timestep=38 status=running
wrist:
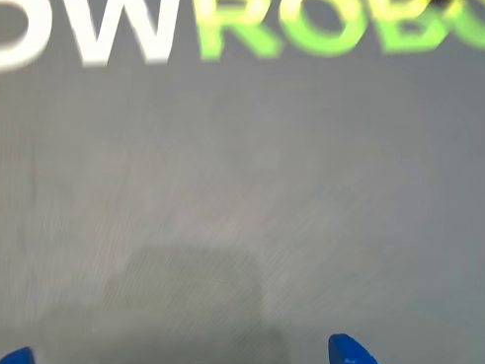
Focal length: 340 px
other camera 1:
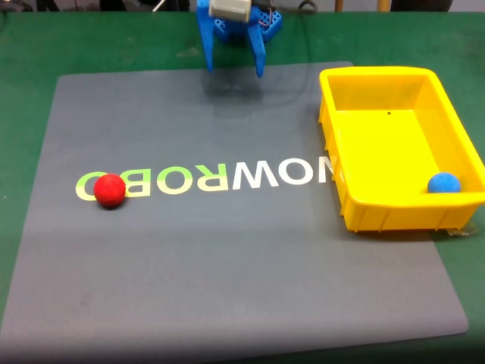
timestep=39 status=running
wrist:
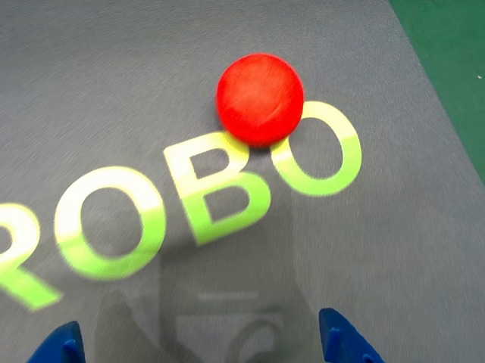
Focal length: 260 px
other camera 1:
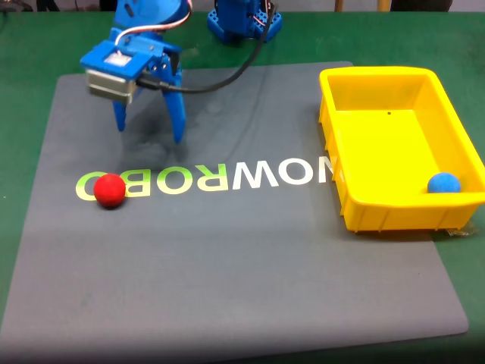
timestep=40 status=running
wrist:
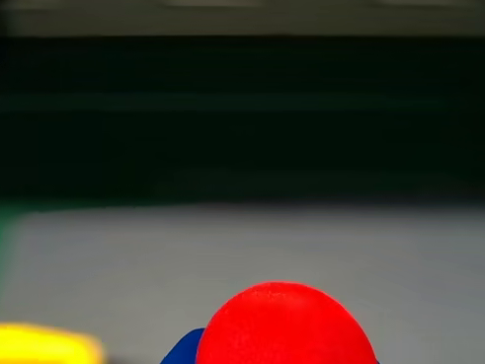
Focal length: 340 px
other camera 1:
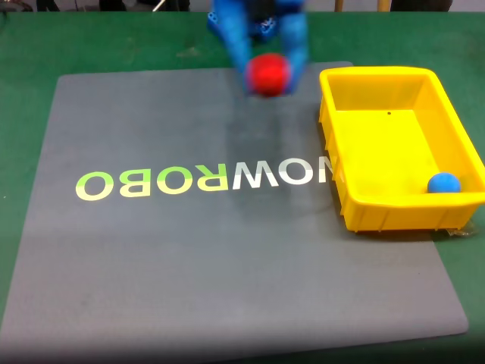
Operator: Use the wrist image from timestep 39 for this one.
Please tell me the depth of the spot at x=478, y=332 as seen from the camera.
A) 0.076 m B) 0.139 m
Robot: B) 0.139 m
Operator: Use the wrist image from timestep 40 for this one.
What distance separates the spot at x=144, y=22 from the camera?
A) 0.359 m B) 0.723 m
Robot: A) 0.359 m
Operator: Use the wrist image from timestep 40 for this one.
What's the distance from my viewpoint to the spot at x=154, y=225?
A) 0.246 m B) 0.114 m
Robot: A) 0.246 m
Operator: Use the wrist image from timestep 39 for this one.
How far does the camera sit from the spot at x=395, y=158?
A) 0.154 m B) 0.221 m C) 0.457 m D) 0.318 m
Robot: A) 0.154 m
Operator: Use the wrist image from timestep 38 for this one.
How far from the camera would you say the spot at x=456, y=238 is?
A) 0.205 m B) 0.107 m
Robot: A) 0.205 m
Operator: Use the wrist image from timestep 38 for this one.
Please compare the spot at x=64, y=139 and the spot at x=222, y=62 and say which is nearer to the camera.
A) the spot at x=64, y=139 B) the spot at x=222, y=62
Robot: A) the spot at x=64, y=139
